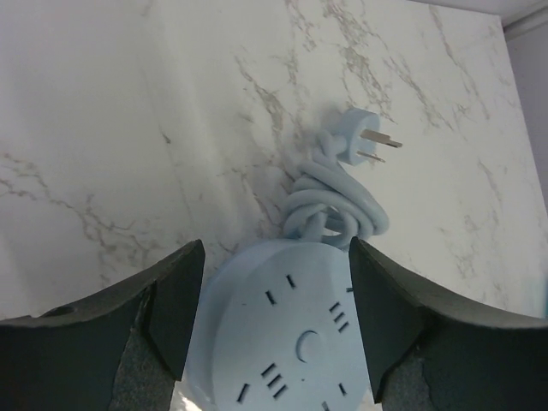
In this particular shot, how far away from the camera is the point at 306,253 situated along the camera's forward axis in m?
0.16

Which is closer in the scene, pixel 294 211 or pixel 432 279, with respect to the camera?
pixel 294 211

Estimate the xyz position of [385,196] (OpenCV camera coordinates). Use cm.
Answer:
(8.3, -0.8, 26.0)

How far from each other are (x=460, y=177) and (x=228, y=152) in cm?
26.2

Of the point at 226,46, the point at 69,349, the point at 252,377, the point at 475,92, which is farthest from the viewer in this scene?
the point at 475,92

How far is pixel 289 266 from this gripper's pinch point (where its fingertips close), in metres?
0.01

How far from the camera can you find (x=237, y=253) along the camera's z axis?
163 millimetres

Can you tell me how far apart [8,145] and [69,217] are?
0.03 metres

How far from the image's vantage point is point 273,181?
0.648 feet

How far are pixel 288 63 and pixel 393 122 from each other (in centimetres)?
11.2

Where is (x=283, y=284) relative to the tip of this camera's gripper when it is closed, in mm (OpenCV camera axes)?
(4, 17, 5)

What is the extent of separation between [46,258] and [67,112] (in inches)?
2.36

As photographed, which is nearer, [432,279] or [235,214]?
[235,214]

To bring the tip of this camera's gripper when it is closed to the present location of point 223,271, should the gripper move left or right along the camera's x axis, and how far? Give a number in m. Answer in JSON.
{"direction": "left", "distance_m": 0.024}

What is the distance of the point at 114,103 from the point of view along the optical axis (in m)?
0.15

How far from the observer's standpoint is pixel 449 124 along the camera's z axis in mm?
337

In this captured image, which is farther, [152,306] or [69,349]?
[152,306]

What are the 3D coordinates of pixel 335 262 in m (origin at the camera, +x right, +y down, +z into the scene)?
(0.029, 0.029, 0.172)

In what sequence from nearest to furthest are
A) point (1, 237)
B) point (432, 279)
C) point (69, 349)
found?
point (69, 349) < point (1, 237) < point (432, 279)

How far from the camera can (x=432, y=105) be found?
321mm

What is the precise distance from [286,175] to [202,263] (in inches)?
3.21

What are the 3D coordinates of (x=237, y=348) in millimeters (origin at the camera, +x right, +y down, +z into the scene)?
(-17, 59, 139)

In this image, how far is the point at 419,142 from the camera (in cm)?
29.9

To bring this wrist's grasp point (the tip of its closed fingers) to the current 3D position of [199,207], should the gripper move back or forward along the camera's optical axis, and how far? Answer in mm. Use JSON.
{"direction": "forward", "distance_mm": 19}

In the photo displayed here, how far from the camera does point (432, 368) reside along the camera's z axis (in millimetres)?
68

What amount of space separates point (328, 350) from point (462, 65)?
359mm

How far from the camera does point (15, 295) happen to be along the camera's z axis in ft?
0.40
